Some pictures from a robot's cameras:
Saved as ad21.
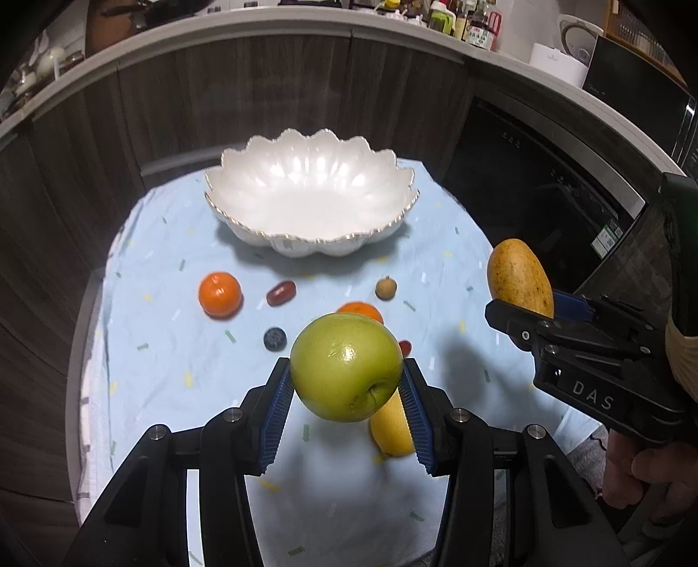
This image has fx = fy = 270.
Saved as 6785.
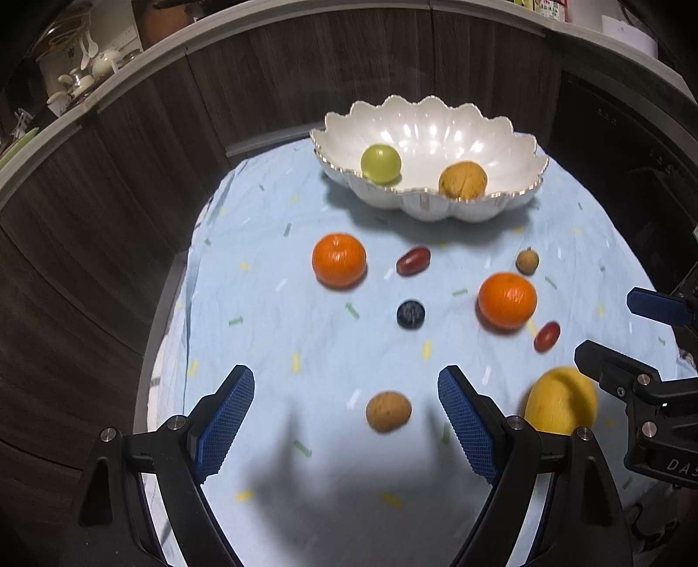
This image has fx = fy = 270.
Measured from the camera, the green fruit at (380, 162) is 11 inches away.
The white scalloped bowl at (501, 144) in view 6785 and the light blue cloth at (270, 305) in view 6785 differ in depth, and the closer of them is the light blue cloth.
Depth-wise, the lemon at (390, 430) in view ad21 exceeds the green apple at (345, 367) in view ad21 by 3 inches.
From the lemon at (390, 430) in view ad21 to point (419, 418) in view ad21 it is 4 inches.
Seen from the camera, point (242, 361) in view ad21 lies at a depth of 9 inches.
